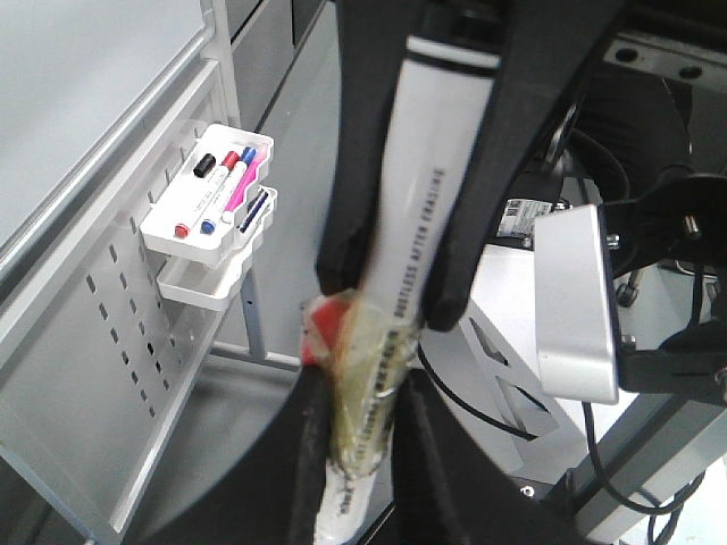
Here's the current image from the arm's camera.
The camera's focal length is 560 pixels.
Figure out whether the point at 50,215 or the point at 67,494 is nearer the camera.
Answer: point at 50,215
So how far away from us is the point at 537,145 in this picture? [centimetres] Leave out the unit.
Answer: 10.5
Distance of the point at 95,128 from the lens? [centimetres] Leave out the unit.
Answer: 47.1
Is it the point at 395,203 or the point at 469,505 that's closer to the camera?
Answer: point at 469,505
